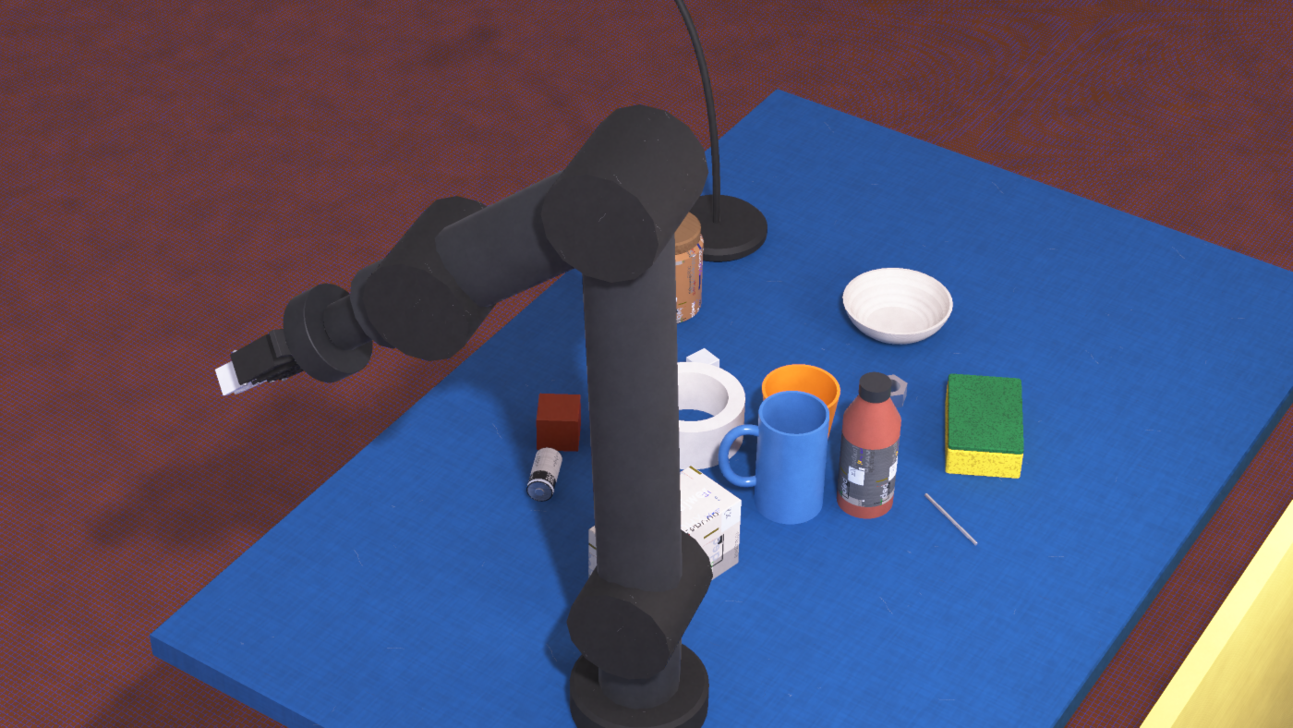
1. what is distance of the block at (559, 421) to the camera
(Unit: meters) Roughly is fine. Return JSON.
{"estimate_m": 2.4}
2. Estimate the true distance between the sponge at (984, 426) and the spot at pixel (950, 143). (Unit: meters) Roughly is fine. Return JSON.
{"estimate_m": 2.0}
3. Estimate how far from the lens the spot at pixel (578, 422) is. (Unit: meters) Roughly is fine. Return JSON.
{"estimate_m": 2.4}
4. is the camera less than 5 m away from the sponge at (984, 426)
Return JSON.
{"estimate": true}
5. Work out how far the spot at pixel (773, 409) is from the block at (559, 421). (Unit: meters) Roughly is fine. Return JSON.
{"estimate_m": 0.2}
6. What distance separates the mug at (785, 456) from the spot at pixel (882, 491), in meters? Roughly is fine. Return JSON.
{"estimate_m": 0.1}
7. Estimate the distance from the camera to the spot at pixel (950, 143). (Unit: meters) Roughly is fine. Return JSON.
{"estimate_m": 4.3}
